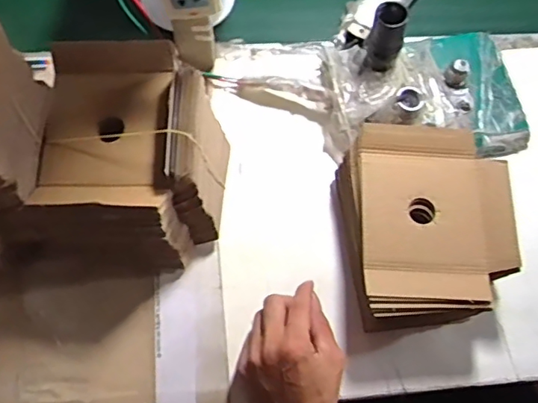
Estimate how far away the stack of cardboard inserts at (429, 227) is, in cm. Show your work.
Edges: (423, 125), (423, 326)
Real size ≈ 20.6 cm
Size in pixels = 326 - 125 = 201 px
Focal length ≈ 540 px
Depth = focal length * real size / size in pixels = 540 * 20.6 / 201 = 55.3 cm
